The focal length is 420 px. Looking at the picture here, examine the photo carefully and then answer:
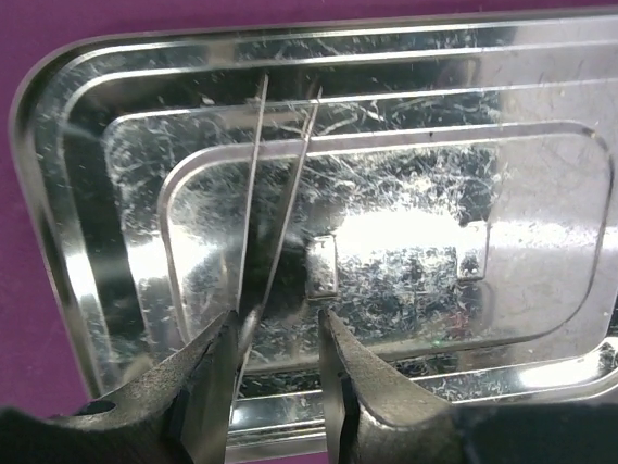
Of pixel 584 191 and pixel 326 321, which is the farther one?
pixel 584 191

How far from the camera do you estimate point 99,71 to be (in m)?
0.130

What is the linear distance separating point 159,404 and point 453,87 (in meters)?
0.131

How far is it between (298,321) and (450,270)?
0.208 ft

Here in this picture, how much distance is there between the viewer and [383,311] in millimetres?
170

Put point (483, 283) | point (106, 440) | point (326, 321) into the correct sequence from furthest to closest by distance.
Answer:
point (483, 283)
point (326, 321)
point (106, 440)

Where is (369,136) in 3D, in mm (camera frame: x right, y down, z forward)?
(21, -33, 148)

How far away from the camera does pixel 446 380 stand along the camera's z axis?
185mm

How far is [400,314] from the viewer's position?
172 millimetres

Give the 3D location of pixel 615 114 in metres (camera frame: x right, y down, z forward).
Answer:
(0.110, -0.042, 0.154)

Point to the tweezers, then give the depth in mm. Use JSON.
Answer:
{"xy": [250, 199], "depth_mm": 150}

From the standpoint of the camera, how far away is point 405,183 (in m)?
0.154

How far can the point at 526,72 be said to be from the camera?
0.479ft

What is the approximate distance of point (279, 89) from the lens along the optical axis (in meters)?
0.139

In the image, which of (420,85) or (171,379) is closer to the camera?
(171,379)

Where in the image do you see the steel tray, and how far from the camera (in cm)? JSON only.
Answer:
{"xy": [67, 264], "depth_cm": 14.7}

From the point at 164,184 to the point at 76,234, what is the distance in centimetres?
3.6

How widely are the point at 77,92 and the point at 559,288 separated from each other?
0.637 feet

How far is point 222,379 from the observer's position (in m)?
0.106
